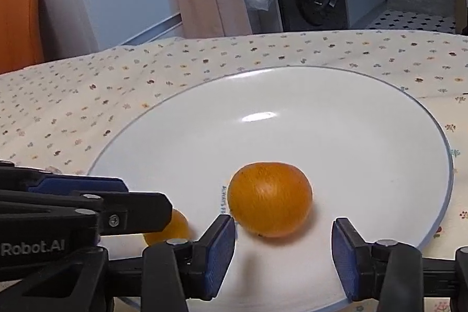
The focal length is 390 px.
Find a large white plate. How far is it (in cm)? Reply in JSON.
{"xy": [367, 121], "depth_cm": 24.5}
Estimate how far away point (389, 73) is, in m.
0.339
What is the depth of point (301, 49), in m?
0.414
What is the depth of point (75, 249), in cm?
10.6
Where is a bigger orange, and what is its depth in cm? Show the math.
Position in the image: (271, 200)
Opposite edges: (227, 200), (313, 200)
Size in the image = 313 - 227 = 86 px
Physical size ≈ 3.9 cm
Depth = focal length * physical size / size in the image = 390 * 3.9 / 86 = 17.7 cm
